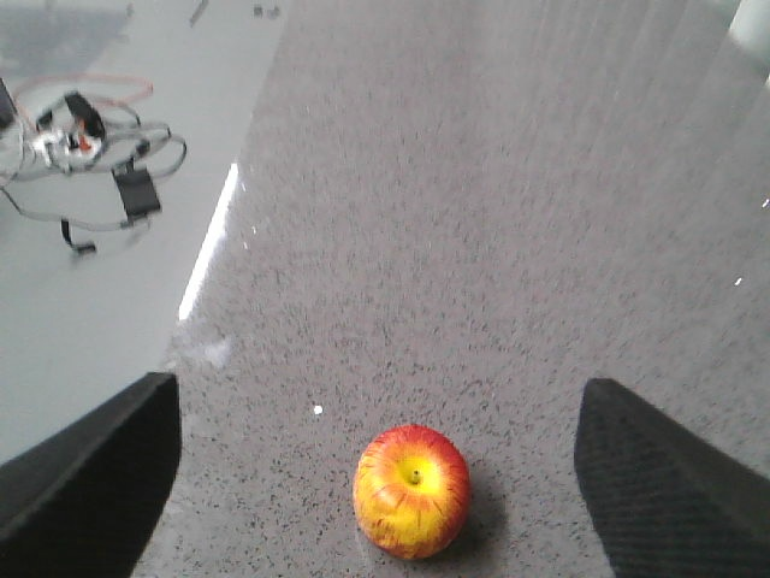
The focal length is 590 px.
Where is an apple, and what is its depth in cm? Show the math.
Pixel: (413, 478)
Endpoints: (354, 491), (469, 491)
Apparent size = 469 − 354 = 115 px
True size ≈ 6.8 cm
Depth = focal length × true size / apparent size = 590 × 6.8 / 115 = 34.9 cm
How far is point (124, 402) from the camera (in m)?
0.103
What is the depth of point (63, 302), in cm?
160.7
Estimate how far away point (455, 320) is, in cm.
50.5
